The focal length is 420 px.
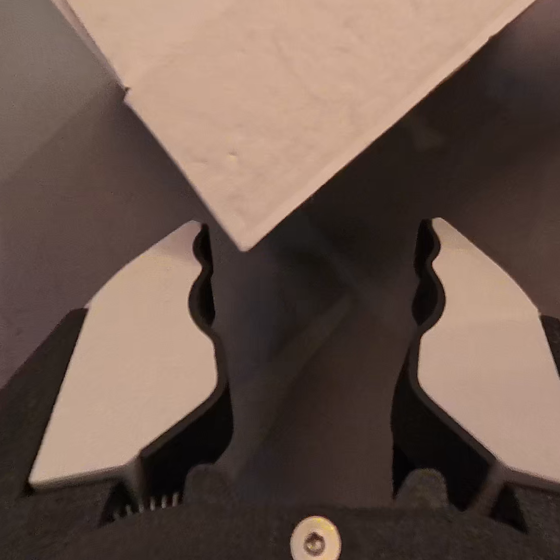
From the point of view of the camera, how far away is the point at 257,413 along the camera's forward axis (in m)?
0.166

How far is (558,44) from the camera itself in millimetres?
151

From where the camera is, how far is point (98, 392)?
0.076 m

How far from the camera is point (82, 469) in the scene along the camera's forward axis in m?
0.066

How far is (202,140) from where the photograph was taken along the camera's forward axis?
0.331 ft

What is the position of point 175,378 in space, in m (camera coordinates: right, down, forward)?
(-0.018, 0.017, 0.077)

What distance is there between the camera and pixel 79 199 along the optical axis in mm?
207

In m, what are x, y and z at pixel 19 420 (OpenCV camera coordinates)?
(-0.040, 0.022, 0.073)

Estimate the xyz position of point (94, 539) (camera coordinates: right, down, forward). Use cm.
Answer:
(-2.1, 3.0, 5.4)

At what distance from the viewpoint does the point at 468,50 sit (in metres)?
0.088

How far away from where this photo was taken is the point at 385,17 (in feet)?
0.303

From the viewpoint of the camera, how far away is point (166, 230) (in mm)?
190
